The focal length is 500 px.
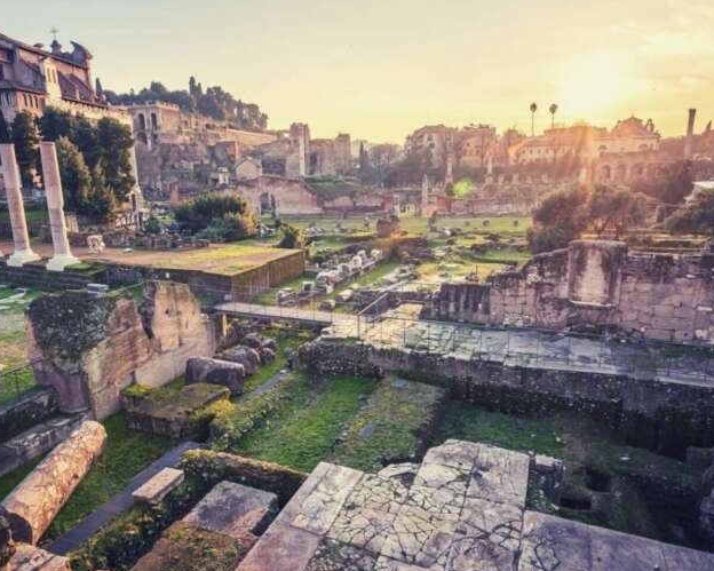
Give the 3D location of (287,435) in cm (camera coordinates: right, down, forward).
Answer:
(-124, 271, 901)

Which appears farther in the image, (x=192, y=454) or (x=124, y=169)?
(x=124, y=169)

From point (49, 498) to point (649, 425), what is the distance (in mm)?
9721

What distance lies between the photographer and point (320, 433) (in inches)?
354

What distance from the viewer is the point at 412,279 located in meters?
22.1

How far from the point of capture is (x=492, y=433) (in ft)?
29.2

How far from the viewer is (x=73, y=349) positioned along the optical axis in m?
9.49

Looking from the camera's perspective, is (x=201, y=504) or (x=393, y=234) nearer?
(x=201, y=504)

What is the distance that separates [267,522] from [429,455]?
2.39 meters

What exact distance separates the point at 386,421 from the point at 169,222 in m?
31.5

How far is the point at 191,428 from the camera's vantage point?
9.50m

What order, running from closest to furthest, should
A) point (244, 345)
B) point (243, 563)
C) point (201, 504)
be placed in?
1. point (243, 563)
2. point (201, 504)
3. point (244, 345)

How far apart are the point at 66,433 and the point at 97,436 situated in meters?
0.92

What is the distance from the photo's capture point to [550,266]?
1256 cm

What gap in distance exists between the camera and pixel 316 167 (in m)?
79.1

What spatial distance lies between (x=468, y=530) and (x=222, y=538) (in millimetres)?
2888

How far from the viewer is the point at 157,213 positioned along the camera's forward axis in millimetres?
43026

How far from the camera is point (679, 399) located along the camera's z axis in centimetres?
860

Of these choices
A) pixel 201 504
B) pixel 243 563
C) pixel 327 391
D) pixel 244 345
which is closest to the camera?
pixel 243 563

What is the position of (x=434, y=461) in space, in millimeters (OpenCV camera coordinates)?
(1085, 2468, 6908)

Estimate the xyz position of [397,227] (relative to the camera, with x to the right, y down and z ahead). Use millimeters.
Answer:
(2829, -3995, 34572)

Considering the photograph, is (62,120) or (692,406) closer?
(692,406)

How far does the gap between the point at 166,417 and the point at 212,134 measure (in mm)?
71565
